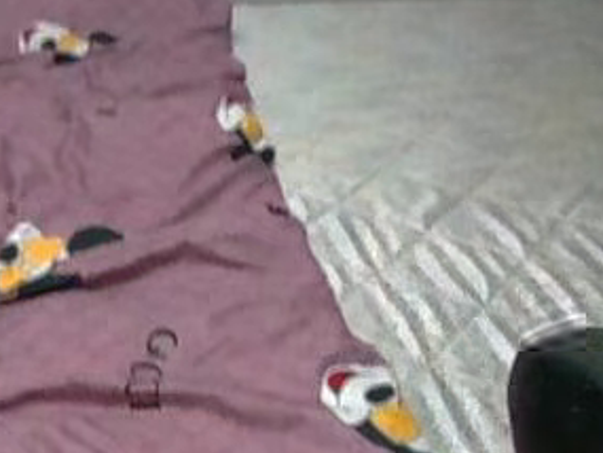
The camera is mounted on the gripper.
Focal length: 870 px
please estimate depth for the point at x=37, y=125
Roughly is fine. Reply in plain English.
The estimated depth of the point at x=37, y=125 from the camera is 915 millimetres.

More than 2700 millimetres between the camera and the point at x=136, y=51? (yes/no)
No

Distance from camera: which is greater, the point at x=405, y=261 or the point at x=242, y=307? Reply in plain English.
Out of the point at x=405, y=261 and the point at x=242, y=307, the one further from the camera is the point at x=405, y=261.

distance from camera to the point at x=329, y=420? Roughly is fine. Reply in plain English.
The camera sees the point at x=329, y=420 at a depth of 560 millimetres.

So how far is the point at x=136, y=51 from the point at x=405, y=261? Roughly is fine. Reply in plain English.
The point at x=136, y=51 and the point at x=405, y=261 are 504 millimetres apart.

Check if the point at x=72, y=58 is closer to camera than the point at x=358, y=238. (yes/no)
No

